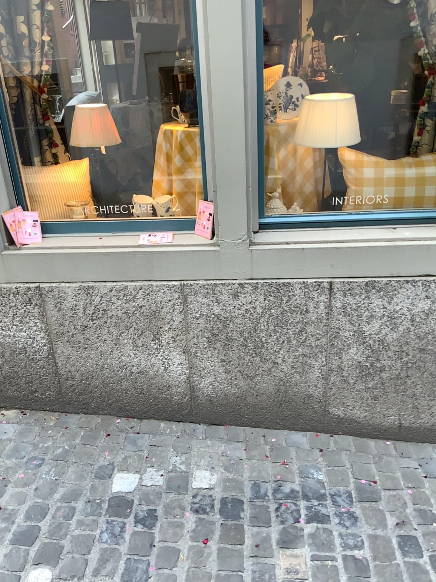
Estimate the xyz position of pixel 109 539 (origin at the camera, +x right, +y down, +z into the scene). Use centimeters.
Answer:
(-39, 91, 172)

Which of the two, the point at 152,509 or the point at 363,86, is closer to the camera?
the point at 152,509

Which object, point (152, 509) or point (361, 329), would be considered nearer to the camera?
point (152, 509)

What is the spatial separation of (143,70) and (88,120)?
4.94 ft

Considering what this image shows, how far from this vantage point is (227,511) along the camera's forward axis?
1.84 m

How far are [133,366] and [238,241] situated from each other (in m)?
0.76

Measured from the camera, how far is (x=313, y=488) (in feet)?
6.42

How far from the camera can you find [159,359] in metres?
2.19

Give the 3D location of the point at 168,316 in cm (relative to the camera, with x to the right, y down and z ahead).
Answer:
(-21, 14, 210)

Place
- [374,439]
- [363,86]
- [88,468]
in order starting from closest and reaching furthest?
[88,468]
[374,439]
[363,86]

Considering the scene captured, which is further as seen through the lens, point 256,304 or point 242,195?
point 256,304

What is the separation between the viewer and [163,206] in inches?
88.2

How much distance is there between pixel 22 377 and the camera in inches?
90.2

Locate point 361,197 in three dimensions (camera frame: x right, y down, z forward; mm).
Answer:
(623, -375, 2084)

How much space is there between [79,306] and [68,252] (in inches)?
9.7

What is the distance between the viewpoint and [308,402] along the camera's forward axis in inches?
87.0

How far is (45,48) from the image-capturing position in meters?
2.19

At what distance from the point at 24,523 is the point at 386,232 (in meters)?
1.79

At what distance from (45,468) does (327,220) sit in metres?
1.57

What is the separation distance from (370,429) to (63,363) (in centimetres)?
146

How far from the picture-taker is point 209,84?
177cm

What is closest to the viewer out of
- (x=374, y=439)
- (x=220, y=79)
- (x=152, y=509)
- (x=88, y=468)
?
(x=220, y=79)

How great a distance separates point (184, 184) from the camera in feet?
7.66
